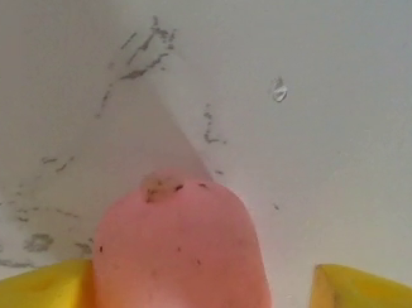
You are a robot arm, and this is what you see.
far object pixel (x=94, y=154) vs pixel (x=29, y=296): pixel (x=94, y=154)
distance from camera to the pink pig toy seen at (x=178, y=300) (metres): 0.082
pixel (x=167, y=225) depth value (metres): 0.083
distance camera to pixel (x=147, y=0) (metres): 0.093
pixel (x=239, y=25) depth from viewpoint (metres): 0.095
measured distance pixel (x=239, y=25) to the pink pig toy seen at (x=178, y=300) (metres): 0.052
